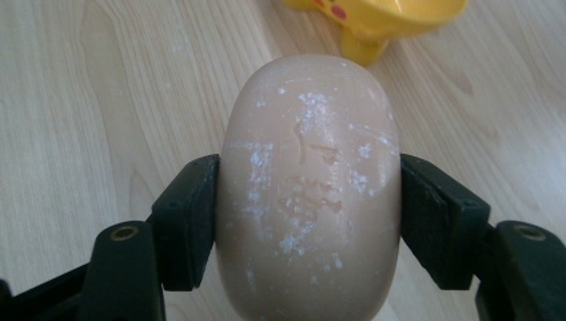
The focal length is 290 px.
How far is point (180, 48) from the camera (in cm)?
19.2
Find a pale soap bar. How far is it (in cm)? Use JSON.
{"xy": [309, 199], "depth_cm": 6.8}
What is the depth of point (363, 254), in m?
0.067
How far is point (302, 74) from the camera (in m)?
0.079
